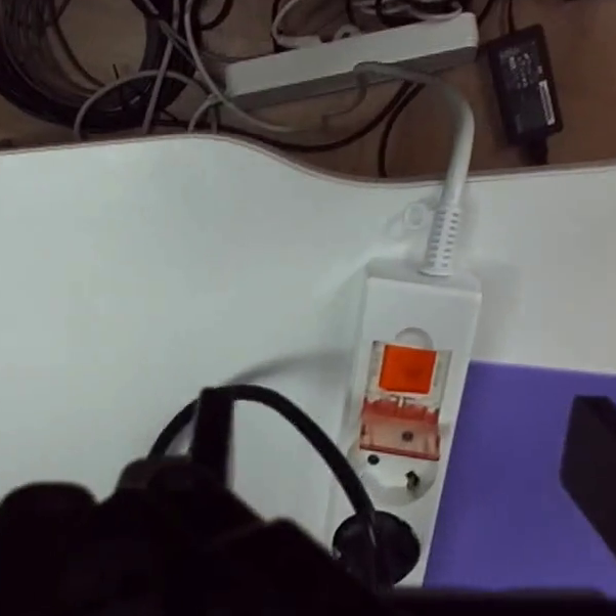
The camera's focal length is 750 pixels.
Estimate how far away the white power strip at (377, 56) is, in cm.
95.1
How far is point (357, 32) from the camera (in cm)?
98.4
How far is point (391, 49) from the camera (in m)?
0.95
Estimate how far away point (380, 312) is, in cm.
31.5
